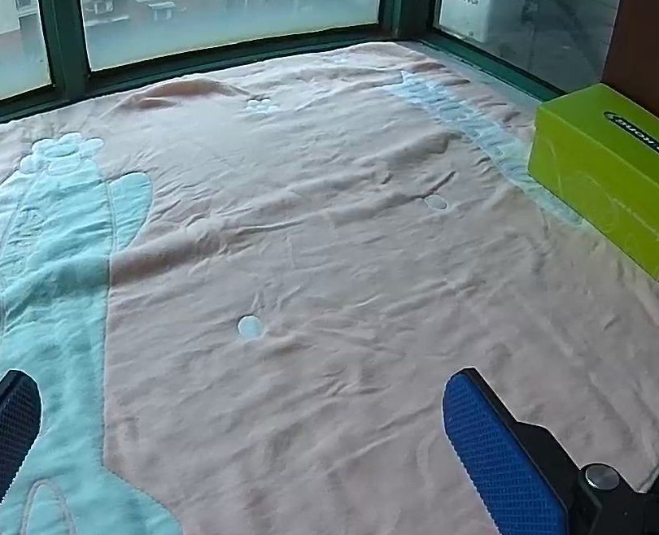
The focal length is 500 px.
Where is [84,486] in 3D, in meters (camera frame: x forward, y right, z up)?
(0.246, -0.136, -0.131)

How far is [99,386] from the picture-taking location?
29.9 cm

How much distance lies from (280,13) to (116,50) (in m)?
0.29

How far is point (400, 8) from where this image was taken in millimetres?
852

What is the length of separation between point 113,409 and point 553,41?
1.29m

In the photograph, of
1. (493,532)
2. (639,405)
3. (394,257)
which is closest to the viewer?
(493,532)

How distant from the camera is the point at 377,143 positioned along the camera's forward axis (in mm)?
564

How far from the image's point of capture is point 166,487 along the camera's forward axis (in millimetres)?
256

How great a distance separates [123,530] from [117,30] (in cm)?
65.8

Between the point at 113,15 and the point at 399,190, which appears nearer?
the point at 399,190

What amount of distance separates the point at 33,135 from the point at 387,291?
0.47 meters

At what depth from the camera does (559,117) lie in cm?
47.2

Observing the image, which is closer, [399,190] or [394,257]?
[394,257]

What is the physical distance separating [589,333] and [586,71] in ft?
3.47

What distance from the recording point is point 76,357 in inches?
12.26

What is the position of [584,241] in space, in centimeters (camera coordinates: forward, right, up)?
(46.0, 26.1, 2.1)

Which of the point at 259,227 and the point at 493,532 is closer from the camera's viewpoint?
the point at 493,532

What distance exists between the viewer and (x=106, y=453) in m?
0.27

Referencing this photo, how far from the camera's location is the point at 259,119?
58.6 centimetres

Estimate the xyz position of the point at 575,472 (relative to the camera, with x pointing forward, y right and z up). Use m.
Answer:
(0.080, 0.047, -0.038)

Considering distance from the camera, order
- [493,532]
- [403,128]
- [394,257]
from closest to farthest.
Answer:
[493,532] < [394,257] < [403,128]

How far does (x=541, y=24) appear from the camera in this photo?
1.08 meters

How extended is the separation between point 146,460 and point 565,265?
0.38m
